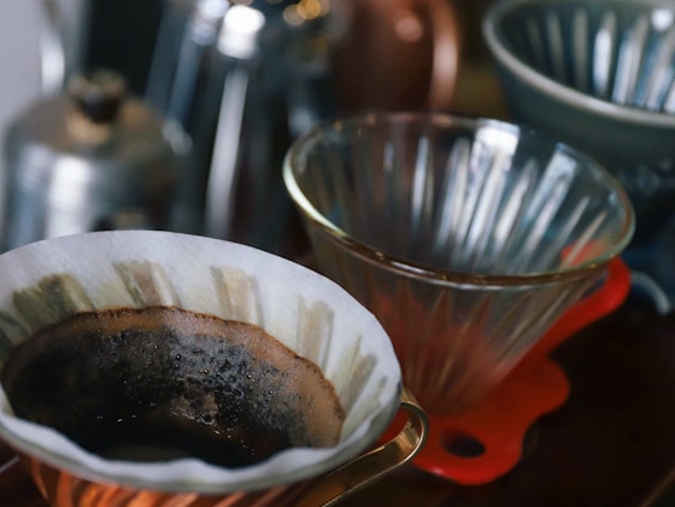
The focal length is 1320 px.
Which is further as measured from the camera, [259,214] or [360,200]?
[259,214]

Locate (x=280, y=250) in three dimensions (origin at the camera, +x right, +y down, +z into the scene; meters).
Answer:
(-0.04, 0.00, 1.04)

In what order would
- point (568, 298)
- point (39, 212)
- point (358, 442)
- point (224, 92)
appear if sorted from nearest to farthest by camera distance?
point (358, 442), point (568, 298), point (39, 212), point (224, 92)

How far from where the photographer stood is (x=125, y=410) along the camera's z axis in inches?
14.5

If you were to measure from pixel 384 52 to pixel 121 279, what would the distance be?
104 cm

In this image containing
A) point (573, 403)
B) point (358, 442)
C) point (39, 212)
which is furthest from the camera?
point (39, 212)

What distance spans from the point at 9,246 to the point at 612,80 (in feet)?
1.34

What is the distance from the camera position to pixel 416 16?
1.37 meters

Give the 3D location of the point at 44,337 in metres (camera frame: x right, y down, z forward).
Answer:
(-0.08, 0.02, 0.37)

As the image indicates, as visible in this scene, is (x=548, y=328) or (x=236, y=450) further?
(x=548, y=328)

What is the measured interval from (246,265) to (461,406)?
6.0 inches

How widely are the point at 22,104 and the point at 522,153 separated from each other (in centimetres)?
75

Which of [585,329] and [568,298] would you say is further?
[585,329]

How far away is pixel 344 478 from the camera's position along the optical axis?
0.38 metres

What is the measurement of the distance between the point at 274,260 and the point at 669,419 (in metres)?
0.25

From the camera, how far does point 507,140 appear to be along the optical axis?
54 cm

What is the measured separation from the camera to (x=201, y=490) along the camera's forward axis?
1.01 feet

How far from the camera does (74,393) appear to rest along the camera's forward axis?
0.36 meters

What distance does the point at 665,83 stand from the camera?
0.67 m

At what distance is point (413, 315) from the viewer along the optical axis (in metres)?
0.46

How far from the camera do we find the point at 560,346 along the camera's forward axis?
591 millimetres

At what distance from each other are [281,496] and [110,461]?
0.05 metres

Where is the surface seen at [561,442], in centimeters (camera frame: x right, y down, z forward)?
(9, 8, 53)
